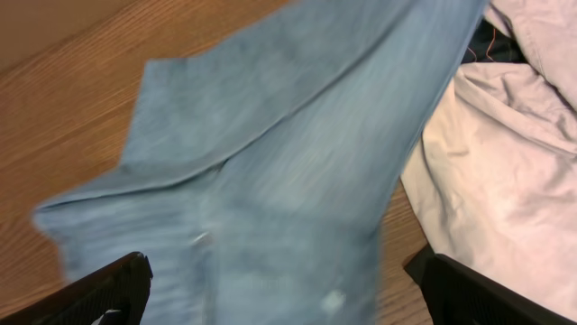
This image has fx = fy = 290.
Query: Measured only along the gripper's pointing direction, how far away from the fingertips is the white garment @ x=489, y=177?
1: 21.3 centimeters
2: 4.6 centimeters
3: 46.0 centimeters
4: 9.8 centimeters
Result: 1
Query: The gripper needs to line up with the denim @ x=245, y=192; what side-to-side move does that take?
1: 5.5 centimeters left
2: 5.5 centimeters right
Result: 1
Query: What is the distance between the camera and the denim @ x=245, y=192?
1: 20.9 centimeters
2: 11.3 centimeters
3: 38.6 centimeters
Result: 3
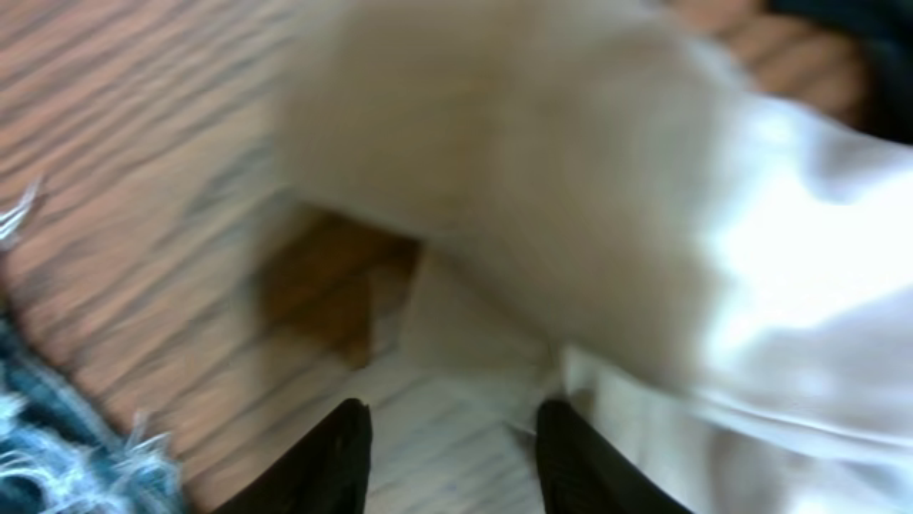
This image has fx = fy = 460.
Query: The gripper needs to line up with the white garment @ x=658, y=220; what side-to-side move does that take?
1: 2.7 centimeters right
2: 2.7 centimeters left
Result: 1
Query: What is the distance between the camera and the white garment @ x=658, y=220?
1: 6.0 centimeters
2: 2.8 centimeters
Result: 1
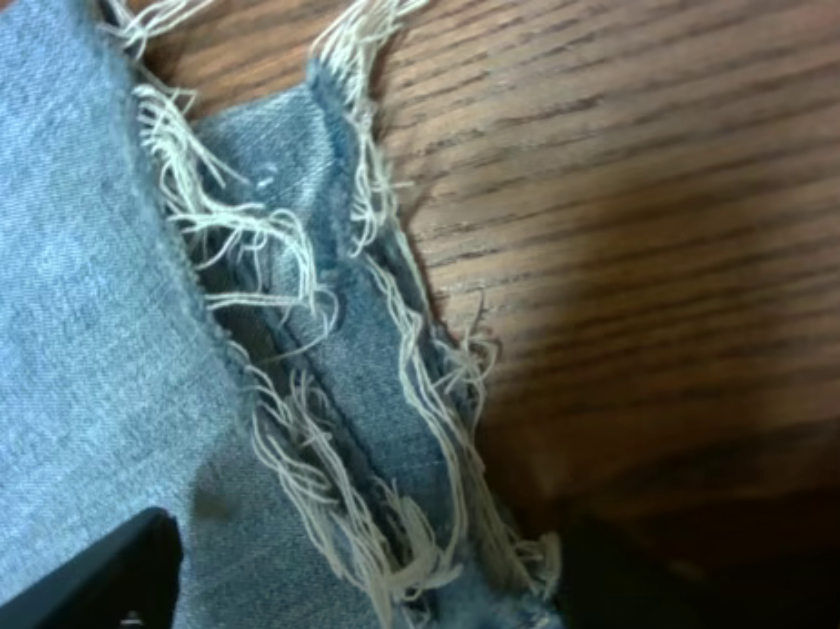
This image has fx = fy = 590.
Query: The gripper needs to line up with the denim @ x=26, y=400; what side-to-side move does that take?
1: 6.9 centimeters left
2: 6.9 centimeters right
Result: 1
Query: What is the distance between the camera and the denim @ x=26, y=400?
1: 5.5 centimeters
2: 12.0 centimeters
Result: 2
